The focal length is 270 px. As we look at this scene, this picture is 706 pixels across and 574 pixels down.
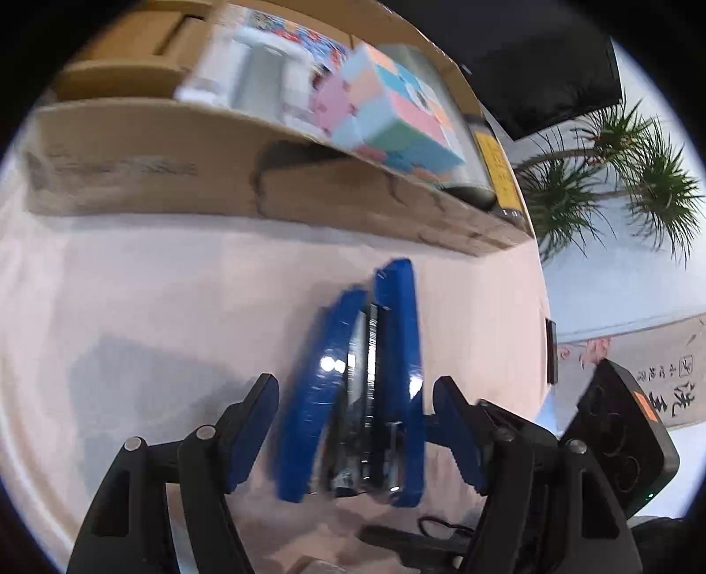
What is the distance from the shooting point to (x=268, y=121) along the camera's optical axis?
71 mm

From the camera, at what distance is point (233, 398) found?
121 millimetres

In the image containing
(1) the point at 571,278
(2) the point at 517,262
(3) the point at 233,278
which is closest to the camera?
(3) the point at 233,278

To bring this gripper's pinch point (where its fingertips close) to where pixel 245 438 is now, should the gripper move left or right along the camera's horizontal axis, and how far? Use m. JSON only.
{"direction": "left", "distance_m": 0.035}

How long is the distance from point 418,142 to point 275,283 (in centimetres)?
10.4

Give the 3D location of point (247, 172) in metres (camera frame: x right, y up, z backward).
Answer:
(-0.043, 0.051, -0.096)

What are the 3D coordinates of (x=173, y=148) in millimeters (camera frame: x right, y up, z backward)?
(-62, 52, -68)

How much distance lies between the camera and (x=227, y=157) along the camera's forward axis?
83mm

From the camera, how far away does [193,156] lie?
76 mm

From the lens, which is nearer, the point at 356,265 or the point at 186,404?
the point at 186,404

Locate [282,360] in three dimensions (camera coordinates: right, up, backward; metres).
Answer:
(-0.039, -0.033, -0.143)

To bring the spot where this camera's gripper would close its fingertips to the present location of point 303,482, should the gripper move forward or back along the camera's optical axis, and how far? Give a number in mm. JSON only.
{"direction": "back", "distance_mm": 25}

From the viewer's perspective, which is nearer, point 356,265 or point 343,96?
point 343,96

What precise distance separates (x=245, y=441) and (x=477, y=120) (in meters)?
0.295

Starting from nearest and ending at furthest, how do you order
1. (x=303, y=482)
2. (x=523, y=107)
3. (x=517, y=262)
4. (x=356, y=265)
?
(x=303, y=482), (x=356, y=265), (x=517, y=262), (x=523, y=107)

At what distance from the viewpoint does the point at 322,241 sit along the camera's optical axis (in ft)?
0.575

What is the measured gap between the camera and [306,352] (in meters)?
0.153

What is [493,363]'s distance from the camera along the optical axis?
0.309 metres

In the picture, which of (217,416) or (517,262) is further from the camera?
(517,262)

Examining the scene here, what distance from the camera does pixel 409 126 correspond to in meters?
0.087

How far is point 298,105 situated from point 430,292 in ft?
0.618

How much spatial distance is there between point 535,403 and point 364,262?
0.487 meters

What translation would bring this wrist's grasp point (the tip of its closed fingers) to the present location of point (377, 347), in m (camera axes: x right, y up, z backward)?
(0.012, 0.010, -0.007)

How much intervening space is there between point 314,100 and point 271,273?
98 mm

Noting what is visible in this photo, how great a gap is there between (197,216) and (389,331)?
0.119m

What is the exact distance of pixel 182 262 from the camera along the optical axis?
0.117 metres

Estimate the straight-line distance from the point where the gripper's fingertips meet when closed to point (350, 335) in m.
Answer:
0.017
